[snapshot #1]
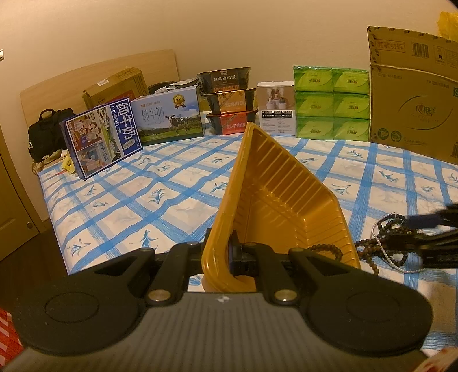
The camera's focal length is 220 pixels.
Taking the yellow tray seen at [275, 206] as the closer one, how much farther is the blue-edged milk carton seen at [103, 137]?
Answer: The front-to-back separation from the yellow tray seen at [275, 206] back to the blue-edged milk carton seen at [103, 137] is 334mm.
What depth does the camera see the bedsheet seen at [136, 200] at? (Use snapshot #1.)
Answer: The bedsheet seen at [136, 200] appears at a camera distance of 475mm.
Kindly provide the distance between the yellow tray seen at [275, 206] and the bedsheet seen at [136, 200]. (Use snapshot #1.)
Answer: The yellow tray seen at [275, 206] and the bedsheet seen at [136, 200] sit about 326mm from each other.
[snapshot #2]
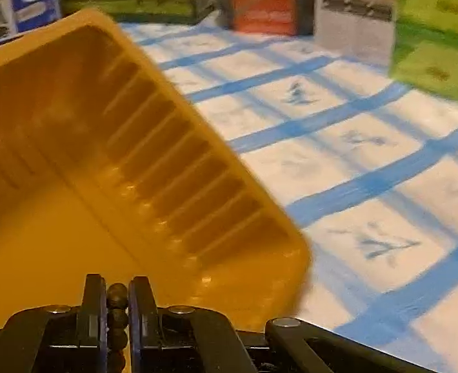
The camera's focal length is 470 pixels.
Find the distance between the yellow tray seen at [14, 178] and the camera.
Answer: The estimated depth of the yellow tray seen at [14, 178] from the camera is 261mm.
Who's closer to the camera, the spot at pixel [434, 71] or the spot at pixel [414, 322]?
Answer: In the depth comparison of the spot at pixel [434, 71] and the spot at pixel [414, 322], the closer one is the spot at pixel [414, 322].
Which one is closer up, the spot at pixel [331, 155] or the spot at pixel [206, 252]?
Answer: Weighing the spot at pixel [331, 155] against the spot at pixel [206, 252] for camera distance, the nearer is the spot at pixel [206, 252].
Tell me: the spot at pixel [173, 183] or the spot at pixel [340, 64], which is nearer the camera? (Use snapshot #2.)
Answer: Comparing the spot at pixel [173, 183] with the spot at pixel [340, 64], the nearer to the camera is the spot at pixel [173, 183].
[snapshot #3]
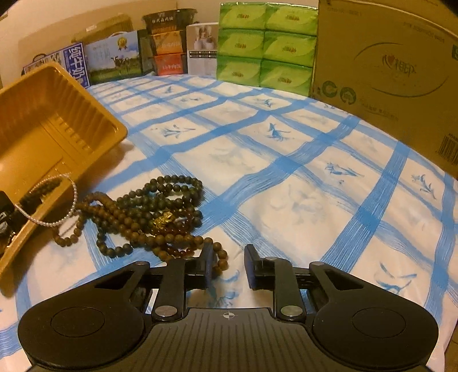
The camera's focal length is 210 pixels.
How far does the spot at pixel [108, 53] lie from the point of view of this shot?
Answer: The camera's distance to the spot at pixel [108, 53] comes out to 615mm.
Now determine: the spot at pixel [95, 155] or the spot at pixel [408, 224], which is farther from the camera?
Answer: Checking the spot at pixel [95, 155] against the spot at pixel [408, 224], the farther from the camera turns out to be the spot at pixel [95, 155].
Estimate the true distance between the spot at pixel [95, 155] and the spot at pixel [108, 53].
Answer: The spot at pixel [95, 155] and the spot at pixel [108, 53] sit about 728mm from each other.
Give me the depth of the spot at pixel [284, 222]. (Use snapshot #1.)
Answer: Relative to the camera, the spot at pixel [284, 222] sits at a depth of 310mm.
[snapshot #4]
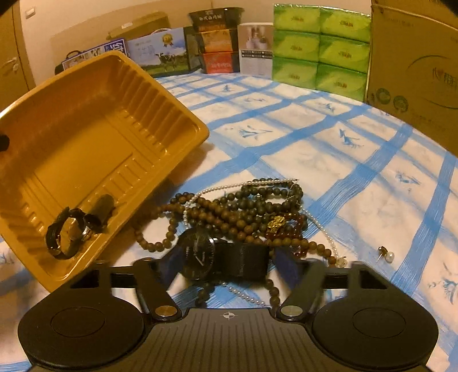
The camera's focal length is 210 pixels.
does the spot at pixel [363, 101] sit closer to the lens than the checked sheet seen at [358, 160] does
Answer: no
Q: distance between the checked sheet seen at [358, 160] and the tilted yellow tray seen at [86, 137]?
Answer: The distance from the checked sheet seen at [358, 160] to the tilted yellow tray seen at [86, 137] is 377mm.
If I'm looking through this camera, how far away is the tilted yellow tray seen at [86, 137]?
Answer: From the look of it, the tilted yellow tray seen at [86, 137] is 239mm from the camera.
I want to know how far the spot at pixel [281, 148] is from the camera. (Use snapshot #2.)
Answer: The depth at the spot at pixel [281, 148] is 461mm.
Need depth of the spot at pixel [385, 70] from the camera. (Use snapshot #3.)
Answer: The spot at pixel [385, 70] lies at roughly 269mm from the camera.
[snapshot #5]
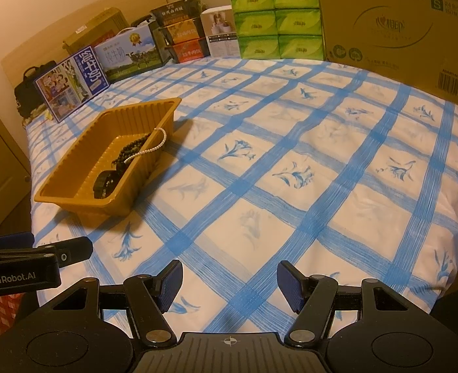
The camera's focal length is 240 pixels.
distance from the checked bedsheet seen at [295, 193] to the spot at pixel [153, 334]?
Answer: Taking depth into account, the checked bedsheet seen at [295, 193] and the spot at pixel [153, 334] are 272mm apart.
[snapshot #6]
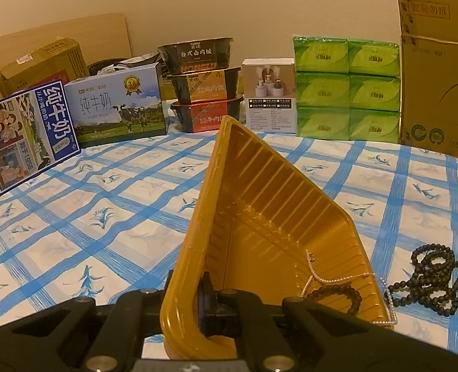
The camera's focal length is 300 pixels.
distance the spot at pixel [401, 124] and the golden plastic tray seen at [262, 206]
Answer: The Euclidean distance from the spot at pixel [401, 124] to the golden plastic tray seen at [262, 206] measures 511mm.
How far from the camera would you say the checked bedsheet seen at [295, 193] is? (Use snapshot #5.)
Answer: The camera sees the checked bedsheet seen at [295, 193] at a depth of 302mm.
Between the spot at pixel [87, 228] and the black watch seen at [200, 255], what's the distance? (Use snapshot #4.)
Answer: The actual distance between the spot at pixel [87, 228] and the black watch seen at [200, 255] is close to 134mm.
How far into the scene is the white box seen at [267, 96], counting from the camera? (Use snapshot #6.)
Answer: Relative to the camera, the white box seen at [267, 96] sits at a depth of 731mm.
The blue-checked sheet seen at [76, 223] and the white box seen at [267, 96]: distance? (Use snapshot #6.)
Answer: The actual distance between the blue-checked sheet seen at [76, 223] and the white box seen at [267, 96] is close to 531mm.
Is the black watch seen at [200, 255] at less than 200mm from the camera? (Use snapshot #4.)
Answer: yes
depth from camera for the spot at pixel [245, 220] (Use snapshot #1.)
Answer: The camera sees the spot at pixel [245, 220] at a depth of 250mm.
